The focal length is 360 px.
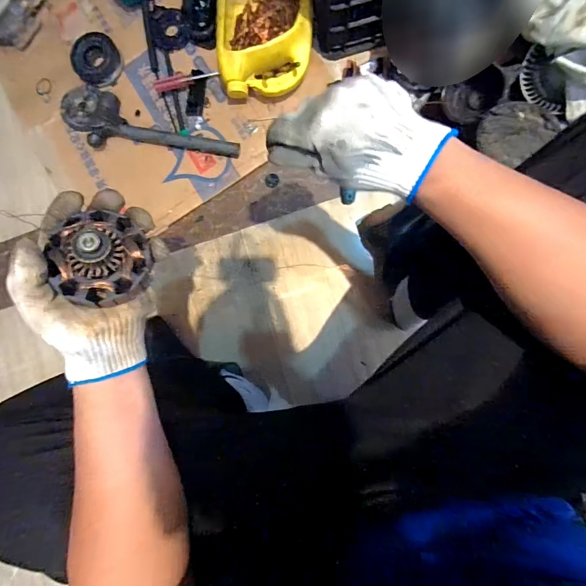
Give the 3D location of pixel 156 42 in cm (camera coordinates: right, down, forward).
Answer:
(-30.3, -55.7, 74.8)

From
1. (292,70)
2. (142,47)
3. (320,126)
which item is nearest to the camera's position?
(320,126)

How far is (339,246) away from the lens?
2.396ft

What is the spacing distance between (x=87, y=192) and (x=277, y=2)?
0.555m

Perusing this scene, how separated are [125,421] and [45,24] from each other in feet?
3.289

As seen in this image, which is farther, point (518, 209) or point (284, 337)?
point (284, 337)

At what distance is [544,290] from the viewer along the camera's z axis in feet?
0.893

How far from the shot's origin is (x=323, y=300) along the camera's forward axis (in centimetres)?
74.6

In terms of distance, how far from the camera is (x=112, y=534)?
0.297m

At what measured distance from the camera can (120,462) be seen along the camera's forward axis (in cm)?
30.5

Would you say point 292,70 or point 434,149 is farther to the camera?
point 292,70

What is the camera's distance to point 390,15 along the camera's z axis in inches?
21.63

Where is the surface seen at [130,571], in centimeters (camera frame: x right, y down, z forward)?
(-12.9, 21.9, 29.8)

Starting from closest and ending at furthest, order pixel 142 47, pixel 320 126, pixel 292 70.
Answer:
pixel 320 126 < pixel 292 70 < pixel 142 47

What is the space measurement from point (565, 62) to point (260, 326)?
2.243 feet

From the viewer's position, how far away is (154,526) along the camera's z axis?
0.311 metres

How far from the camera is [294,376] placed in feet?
2.442

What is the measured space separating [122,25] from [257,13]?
12.32 inches

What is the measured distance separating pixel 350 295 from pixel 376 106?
490mm

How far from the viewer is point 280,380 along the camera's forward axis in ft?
2.445

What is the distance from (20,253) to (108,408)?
5.64 inches

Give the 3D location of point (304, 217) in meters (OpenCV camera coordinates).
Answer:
(0.022, -0.158, 0.742)

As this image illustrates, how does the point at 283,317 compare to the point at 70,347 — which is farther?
the point at 283,317
